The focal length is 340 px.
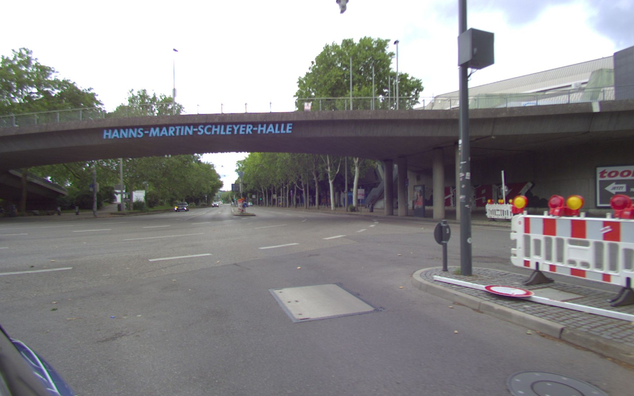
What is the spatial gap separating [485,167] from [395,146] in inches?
447

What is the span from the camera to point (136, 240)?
10951 millimetres

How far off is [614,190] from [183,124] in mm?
28259

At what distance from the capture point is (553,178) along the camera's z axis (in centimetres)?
2579

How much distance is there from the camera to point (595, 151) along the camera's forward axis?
23218mm

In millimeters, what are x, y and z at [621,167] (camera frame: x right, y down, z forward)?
(19747, -1929, 22325)

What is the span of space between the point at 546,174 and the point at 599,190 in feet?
12.3

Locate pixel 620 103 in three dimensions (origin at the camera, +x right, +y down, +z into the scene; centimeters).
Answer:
(1610, -486, 1831)

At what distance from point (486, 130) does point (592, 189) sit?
9241 mm

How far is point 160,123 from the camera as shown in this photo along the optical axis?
22.0m

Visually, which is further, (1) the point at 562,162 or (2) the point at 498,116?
(1) the point at 562,162

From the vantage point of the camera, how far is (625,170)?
22.2 m

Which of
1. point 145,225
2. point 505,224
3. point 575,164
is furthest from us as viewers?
point 575,164

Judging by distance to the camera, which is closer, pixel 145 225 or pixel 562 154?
pixel 145 225

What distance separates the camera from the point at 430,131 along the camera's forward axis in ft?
70.7

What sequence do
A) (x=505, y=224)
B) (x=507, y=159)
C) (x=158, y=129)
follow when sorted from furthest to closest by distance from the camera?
(x=507, y=159) > (x=158, y=129) > (x=505, y=224)

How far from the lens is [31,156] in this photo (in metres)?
26.7

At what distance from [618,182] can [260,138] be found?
23640 mm

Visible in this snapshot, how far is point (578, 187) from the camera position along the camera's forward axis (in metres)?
24.0

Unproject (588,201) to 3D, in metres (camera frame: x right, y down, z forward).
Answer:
(18.52, 0.27, 23.45)

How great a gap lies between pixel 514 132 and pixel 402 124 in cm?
673

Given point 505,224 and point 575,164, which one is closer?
point 505,224

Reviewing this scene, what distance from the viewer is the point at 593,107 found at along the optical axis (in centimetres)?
1871
